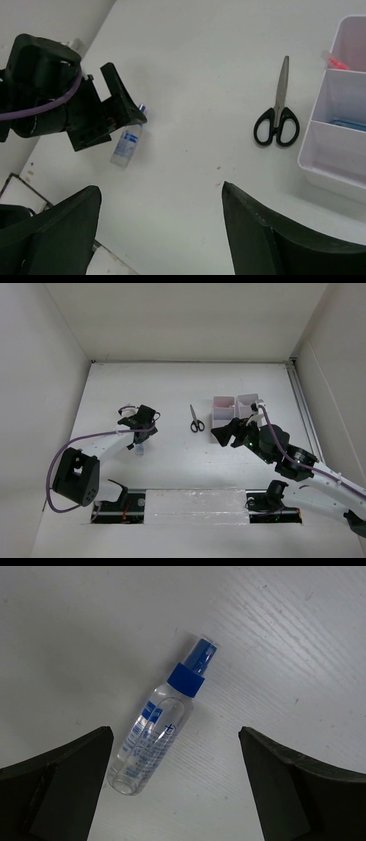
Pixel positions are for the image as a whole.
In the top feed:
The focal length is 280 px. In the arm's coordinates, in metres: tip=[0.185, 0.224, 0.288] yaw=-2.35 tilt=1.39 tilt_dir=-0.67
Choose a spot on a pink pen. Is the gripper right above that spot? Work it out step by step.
Pink pen: pixel (333, 61)
Going straight down, the gripper lands at: (277, 253)
Error right in the image ≈ 0.113 m
Error up in the image ≈ 0.160 m
Image right, in the arm's axes = (cos(yaw), sin(yaw)) = (cos(-2.35), sin(-2.35)) = (-0.703, -0.711)
Image up, in the arm's axes = (-sin(yaw), cos(yaw)) = (0.711, -0.703)
Move = error right · image right + error up · image up = 0.113 · (-0.703, -0.711) + 0.160 · (0.711, -0.703) = (0.034, -0.193) m
Target = tip + move = (0.185, 0.224) + (0.034, -0.193) = (0.219, 0.031) m
Distance to move = √(0.034² + (-0.193)²) = 0.196 m
Lined up (within 0.02 m)? 0.196 ≥ 0.02, so no
